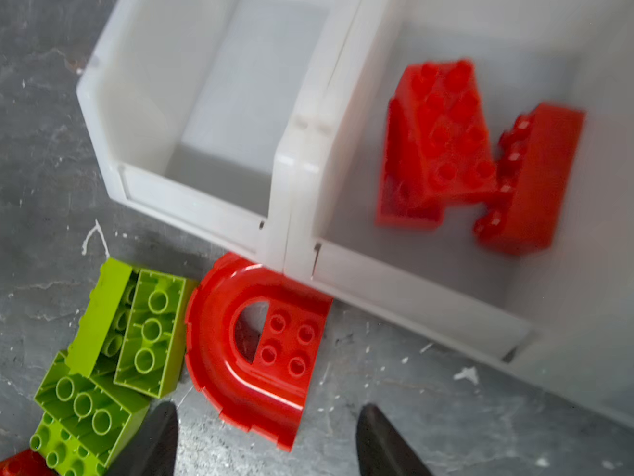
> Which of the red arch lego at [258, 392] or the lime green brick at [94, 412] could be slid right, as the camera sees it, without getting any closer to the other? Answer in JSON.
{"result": "the red arch lego"}
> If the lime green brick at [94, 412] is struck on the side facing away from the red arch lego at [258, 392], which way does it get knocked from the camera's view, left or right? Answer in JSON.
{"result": "right"}
